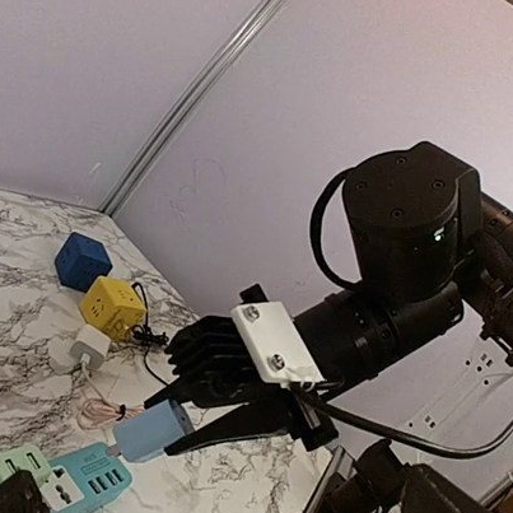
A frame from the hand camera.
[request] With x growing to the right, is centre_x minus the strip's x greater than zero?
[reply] Yes.
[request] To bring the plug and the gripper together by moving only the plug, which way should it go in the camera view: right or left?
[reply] Right.
